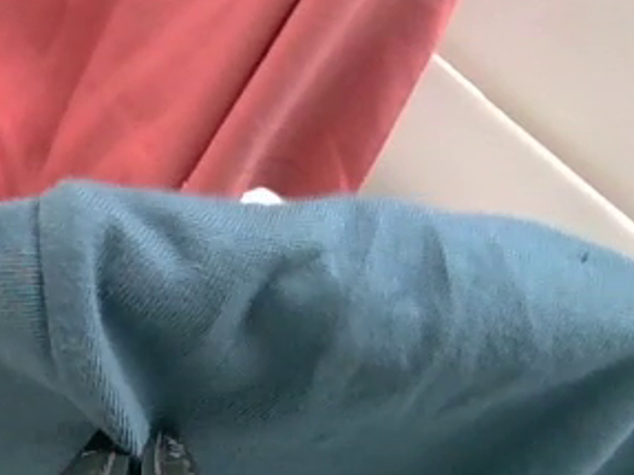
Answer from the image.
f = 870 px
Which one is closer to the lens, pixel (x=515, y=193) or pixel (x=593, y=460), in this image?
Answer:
Pixel (x=593, y=460).
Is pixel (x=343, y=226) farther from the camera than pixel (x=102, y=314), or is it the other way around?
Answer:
Pixel (x=343, y=226).
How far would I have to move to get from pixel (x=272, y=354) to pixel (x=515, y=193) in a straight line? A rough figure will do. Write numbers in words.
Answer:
Twenty-five inches.
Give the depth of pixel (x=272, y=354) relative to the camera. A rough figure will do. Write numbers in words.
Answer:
Five inches.
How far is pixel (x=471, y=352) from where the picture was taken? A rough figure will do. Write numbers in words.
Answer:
Six inches.
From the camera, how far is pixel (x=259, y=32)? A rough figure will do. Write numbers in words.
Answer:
Sixteen inches.
